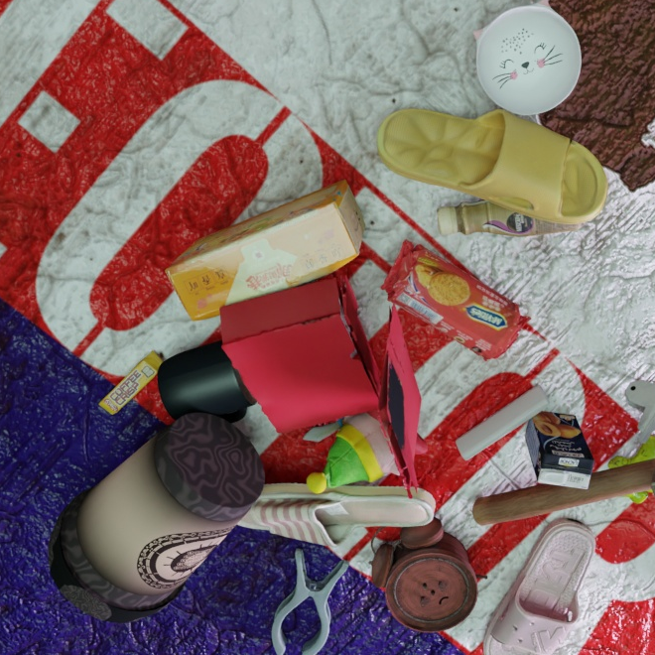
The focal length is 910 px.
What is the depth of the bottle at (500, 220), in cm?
104.9
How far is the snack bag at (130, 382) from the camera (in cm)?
111.4
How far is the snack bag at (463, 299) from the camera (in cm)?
107.3
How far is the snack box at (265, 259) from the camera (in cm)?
100.9
